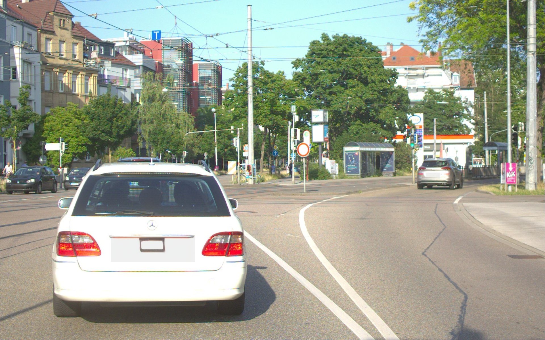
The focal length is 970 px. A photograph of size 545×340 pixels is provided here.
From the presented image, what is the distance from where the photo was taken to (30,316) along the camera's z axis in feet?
31.0

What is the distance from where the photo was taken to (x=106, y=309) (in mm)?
7838

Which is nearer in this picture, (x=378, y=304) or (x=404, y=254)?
(x=378, y=304)

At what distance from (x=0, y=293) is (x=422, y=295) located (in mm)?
4775

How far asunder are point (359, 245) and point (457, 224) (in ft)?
19.3

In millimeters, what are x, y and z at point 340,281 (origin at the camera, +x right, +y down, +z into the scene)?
(880, 1442, 12306)

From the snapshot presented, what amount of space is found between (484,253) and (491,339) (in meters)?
7.55

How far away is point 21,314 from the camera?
9584 millimetres

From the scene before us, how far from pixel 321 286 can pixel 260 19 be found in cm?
5057

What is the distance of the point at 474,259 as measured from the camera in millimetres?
15071

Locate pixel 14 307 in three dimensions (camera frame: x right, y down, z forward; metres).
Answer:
(-2.63, 1.44, 9.99)

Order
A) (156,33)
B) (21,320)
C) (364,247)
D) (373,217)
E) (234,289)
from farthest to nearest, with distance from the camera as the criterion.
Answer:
1. (156,33)
2. (373,217)
3. (364,247)
4. (21,320)
5. (234,289)

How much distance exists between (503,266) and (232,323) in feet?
21.1

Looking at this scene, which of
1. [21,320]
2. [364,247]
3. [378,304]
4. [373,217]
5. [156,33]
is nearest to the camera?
[21,320]

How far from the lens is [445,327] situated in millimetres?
9075

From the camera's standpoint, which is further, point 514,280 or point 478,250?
point 478,250

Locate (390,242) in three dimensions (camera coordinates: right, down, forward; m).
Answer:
(2.22, 1.41, 18.01)

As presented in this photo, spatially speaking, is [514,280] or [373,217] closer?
[514,280]

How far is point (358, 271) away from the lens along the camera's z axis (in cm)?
1341

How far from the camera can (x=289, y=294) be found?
36.6 ft

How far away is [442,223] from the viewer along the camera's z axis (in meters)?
22.7

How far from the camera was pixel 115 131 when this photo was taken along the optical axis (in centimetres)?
7891

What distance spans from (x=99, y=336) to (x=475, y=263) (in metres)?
7.56
